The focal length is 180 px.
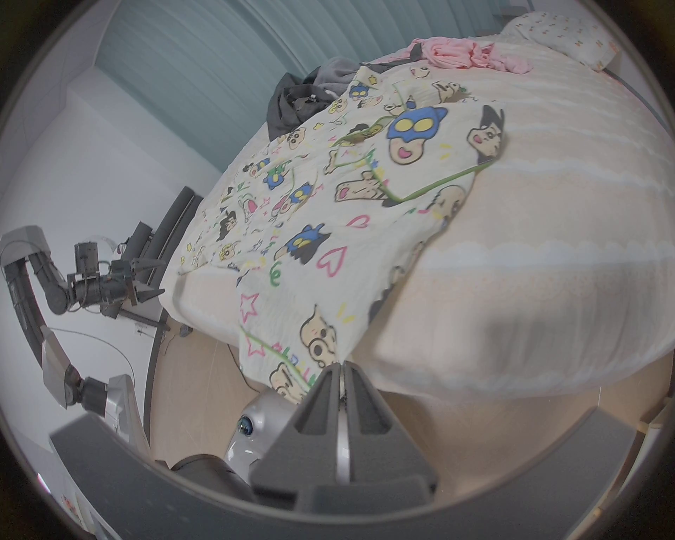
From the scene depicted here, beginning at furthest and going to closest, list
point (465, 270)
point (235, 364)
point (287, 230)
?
point (235, 364) → point (287, 230) → point (465, 270)

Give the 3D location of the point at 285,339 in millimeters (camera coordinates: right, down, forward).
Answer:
(-38, 51, 128)

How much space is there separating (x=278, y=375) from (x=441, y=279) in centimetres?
13.2

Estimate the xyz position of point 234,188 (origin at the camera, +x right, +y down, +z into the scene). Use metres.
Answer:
(-0.245, -0.196, 0.379)

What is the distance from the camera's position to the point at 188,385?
3.101ft

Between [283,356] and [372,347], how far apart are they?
0.217 ft

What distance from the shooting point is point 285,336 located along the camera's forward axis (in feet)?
0.421

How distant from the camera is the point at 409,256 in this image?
0.355ft

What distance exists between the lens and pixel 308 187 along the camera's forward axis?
0.207 meters

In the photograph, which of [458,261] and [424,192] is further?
[424,192]

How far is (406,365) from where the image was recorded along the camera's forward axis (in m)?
0.094

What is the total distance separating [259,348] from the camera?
0.435 ft

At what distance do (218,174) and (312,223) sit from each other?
2.674 metres

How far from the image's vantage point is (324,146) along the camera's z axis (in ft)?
0.758

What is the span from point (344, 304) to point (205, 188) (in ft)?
8.577

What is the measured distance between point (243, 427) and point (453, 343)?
44.1 cm

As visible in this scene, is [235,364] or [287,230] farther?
[235,364]

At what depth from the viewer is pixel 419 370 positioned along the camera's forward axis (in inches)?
3.55

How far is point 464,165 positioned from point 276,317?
0.183 meters

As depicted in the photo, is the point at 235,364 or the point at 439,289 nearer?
the point at 439,289

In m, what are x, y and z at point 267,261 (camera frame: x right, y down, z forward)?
(-0.067, -0.009, 0.169)

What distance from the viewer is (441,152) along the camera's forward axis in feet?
0.358

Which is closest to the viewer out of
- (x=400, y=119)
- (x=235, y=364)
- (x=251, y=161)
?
(x=400, y=119)
